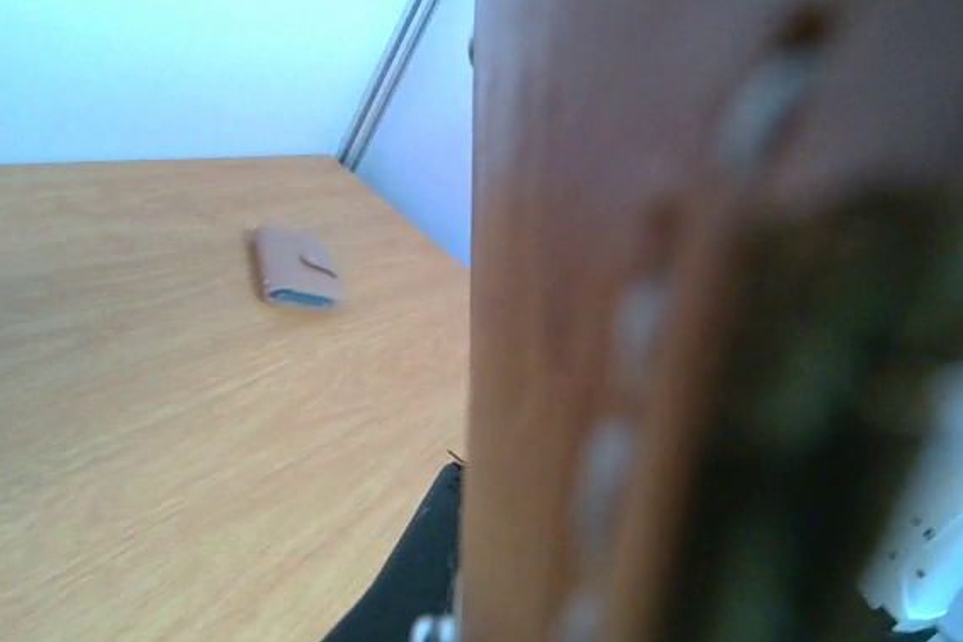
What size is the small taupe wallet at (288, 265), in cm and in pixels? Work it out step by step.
True span ≈ 7.7 cm
Edge pixels: (259, 265), (333, 265)
Span in the image = 333 − 259 = 74 px
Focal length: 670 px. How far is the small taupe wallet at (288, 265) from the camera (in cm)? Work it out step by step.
Depth = focal length × true span ÷ span in the image = 670 × 7.7 ÷ 74 = 69.7 cm
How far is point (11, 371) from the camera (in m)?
0.43
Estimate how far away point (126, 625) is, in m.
0.35
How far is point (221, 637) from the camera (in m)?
0.37
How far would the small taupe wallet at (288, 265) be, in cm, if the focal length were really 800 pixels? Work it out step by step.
Depth = focal length × true span ÷ span in the image = 800 × 7.7 ÷ 74 = 83.2 cm
